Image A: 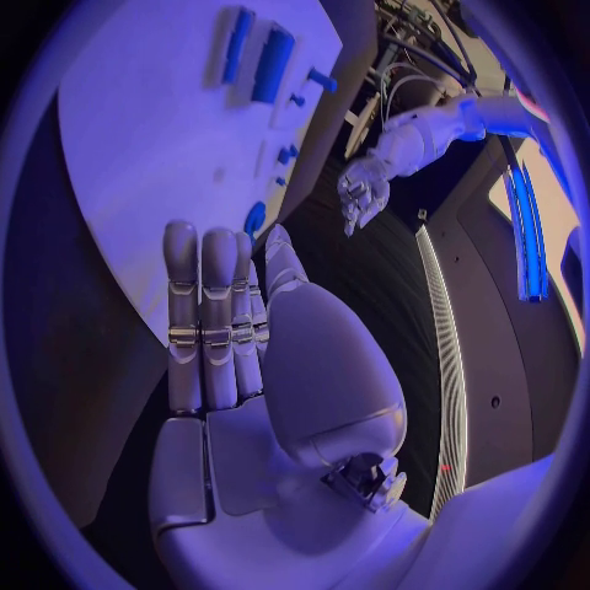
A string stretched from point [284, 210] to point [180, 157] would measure 0.45 meters.
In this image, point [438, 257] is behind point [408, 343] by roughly 0.69 meters.
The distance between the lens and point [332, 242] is 1.38 meters.
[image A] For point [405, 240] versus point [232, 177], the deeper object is point [405, 240].
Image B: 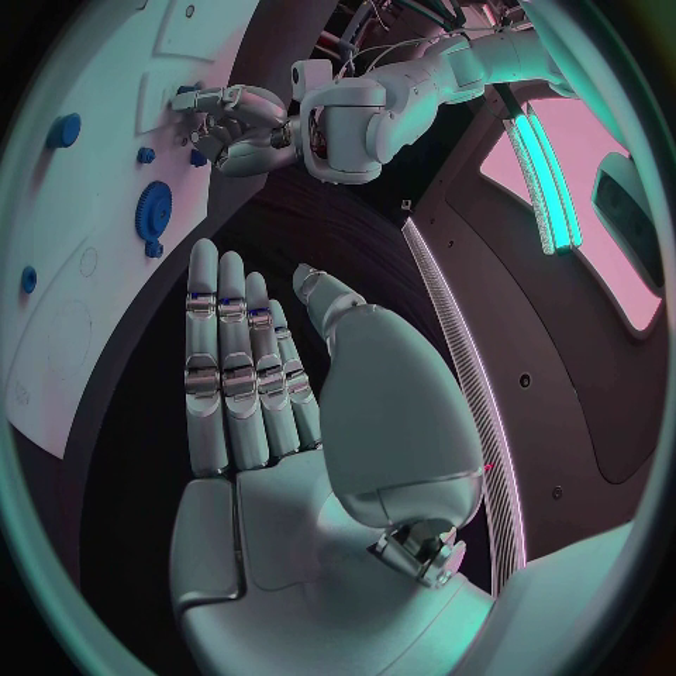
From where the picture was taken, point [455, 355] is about 1.66 meters away.
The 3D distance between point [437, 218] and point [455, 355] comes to 1.67 meters.
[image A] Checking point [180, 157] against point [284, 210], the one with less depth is point [180, 157].
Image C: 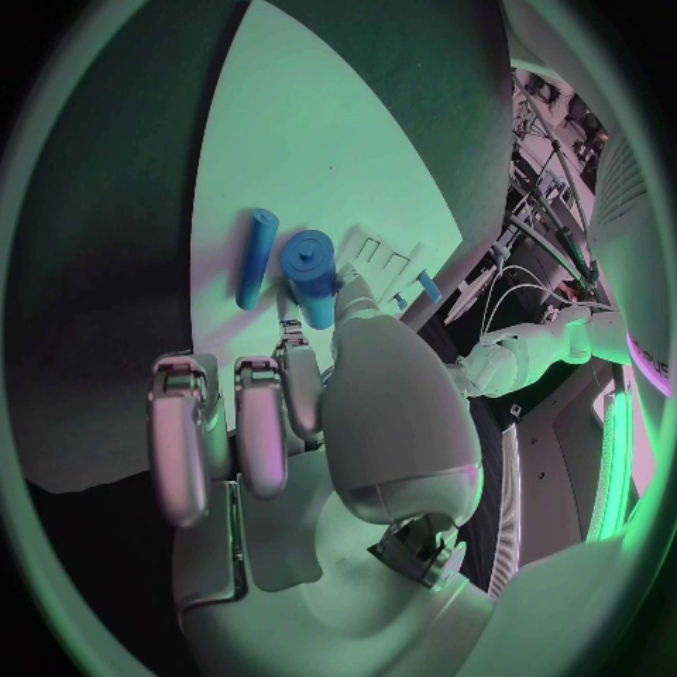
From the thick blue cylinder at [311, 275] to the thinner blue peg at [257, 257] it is 0.03 meters.
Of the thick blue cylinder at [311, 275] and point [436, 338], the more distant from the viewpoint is point [436, 338].
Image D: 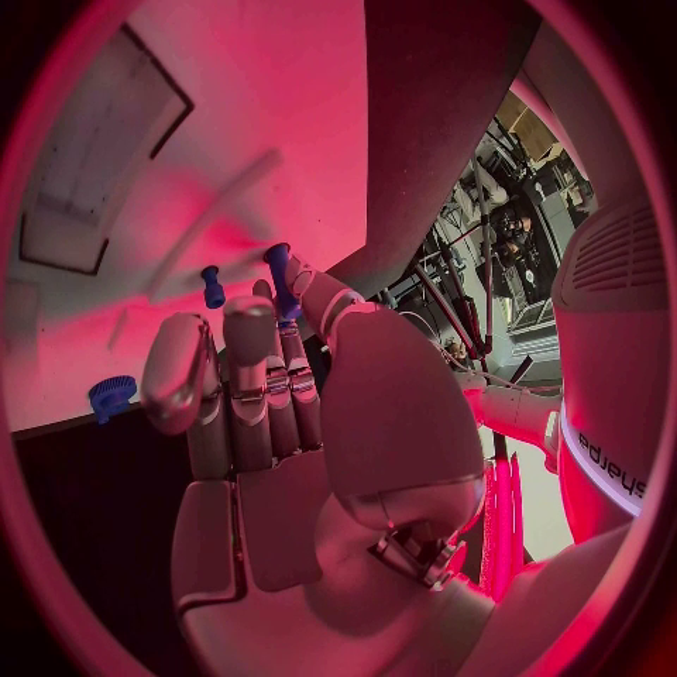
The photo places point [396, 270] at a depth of 0.47 meters.
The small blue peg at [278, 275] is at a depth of 0.12 meters.
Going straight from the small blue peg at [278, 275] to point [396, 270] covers 0.42 meters.
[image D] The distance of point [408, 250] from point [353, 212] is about 0.26 meters.
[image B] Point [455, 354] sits 1.66 meters from the camera.
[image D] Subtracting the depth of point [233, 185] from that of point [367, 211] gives 0.09 meters.
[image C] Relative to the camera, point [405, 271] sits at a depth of 0.23 meters.
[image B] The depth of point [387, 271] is 1.84 meters.
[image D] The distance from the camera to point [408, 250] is 0.37 meters.
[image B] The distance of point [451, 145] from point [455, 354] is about 2.76 meters.
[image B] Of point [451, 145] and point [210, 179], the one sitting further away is point [451, 145].
